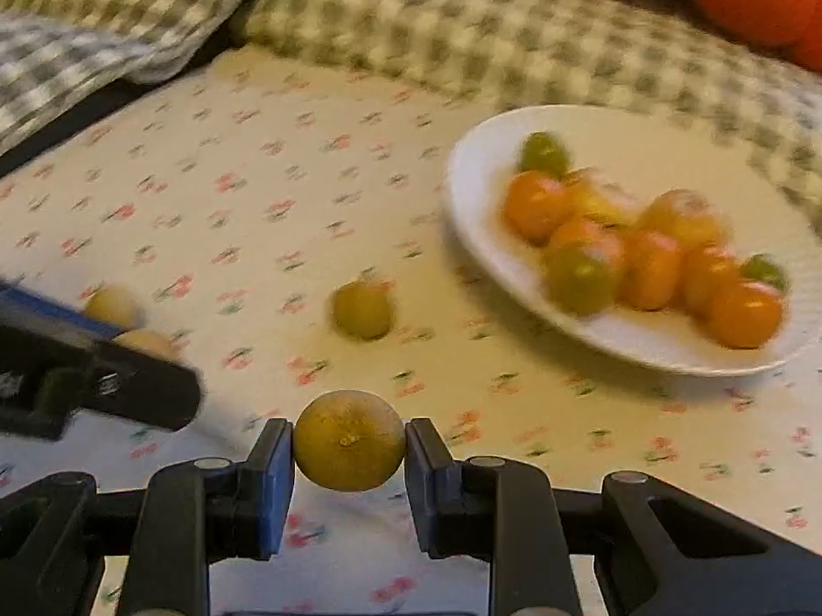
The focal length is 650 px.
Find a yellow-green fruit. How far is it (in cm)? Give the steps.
Pixel: (351, 441)
Edge pixels: (349, 390), (349, 492)
Apparent span = 492 - 390 = 102 px
Actual span ≈ 2.3 cm
Distance = focal length × actual span / apparent span = 650 × 2.3 / 102 = 14.7 cm
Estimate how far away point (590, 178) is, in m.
0.316
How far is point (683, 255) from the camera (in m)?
0.287
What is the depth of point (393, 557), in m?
0.218
